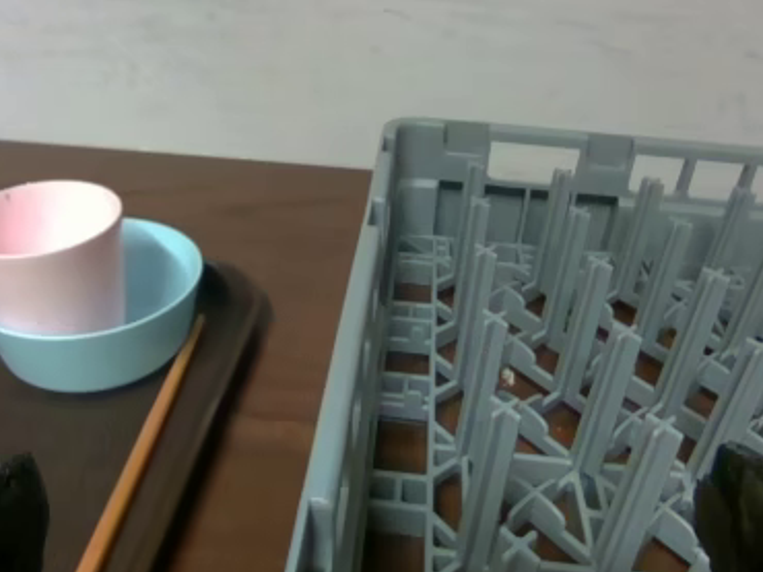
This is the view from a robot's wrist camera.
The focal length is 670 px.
Prompt: As seen from the camera, a string stretched from the cup to the gripper would run in which direction, right or left?
Response: right

Prompt: If the gripper pushed the cup sideways away from itself, which way would the cup slide, right or left, from the camera's view?
Response: left

